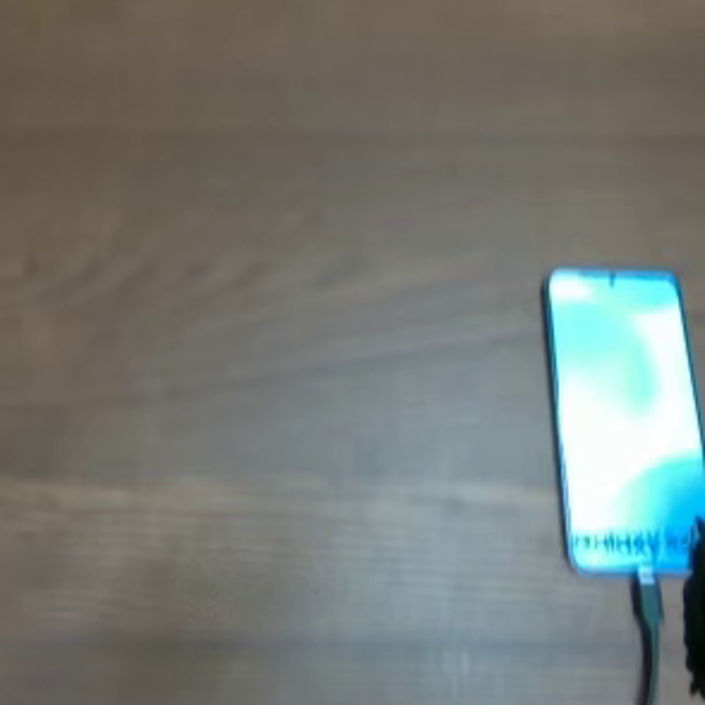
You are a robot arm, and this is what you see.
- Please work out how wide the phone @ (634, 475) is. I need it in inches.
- Approx. 3.0 in
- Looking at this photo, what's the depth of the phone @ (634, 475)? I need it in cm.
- Approx. 39.3 cm
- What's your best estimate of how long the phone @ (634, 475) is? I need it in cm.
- Approx. 15.7 cm
